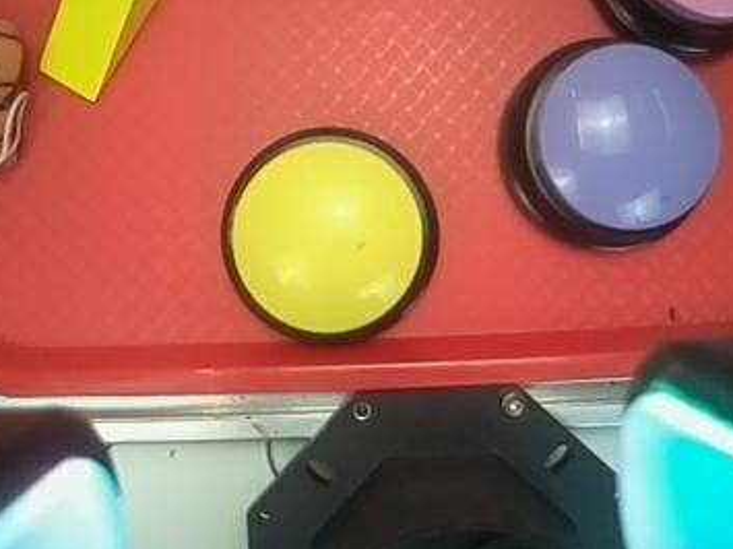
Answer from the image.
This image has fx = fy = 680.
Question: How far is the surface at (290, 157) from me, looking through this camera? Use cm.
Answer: 26 centimeters

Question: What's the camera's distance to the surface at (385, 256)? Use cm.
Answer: 26 centimeters

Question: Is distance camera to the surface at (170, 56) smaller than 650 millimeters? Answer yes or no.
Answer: yes

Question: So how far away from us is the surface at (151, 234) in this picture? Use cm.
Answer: 29 centimeters

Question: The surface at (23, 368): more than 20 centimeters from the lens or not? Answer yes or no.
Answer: yes

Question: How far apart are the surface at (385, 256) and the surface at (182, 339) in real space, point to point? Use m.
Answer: 0.10 meters

